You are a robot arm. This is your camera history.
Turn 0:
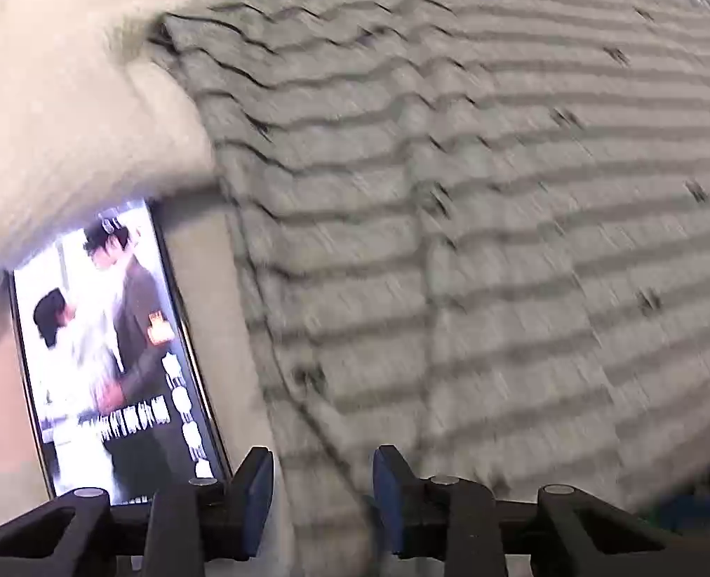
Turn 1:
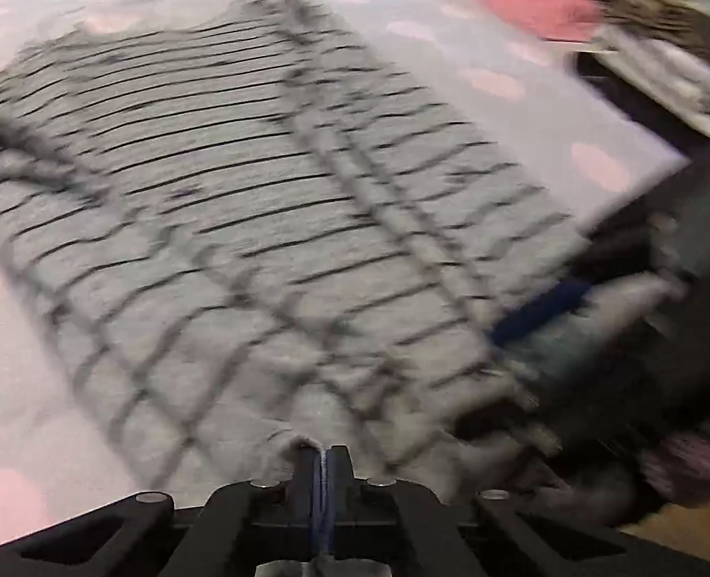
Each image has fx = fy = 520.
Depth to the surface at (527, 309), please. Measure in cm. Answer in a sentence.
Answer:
The surface at (527, 309) has a depth from the camera of 22.2 cm.
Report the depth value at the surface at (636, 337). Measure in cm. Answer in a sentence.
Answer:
The distance between the lens and the surface at (636, 337) is 14.0 cm.
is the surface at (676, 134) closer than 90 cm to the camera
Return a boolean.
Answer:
true
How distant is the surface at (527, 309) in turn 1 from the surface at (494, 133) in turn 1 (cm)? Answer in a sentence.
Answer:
The surface at (494, 133) in turn 1 and the surface at (527, 309) in turn 1 are 24.2 cm apart.
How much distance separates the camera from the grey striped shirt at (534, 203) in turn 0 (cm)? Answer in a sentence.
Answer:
From where the picture was taken, the grey striped shirt at (534, 203) in turn 0 is about 26.0 cm away.
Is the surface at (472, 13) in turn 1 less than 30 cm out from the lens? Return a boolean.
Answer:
false
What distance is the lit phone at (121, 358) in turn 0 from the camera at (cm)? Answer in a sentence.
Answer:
Looking through the camera, the lit phone at (121, 358) in turn 0 is about 19.8 cm away.
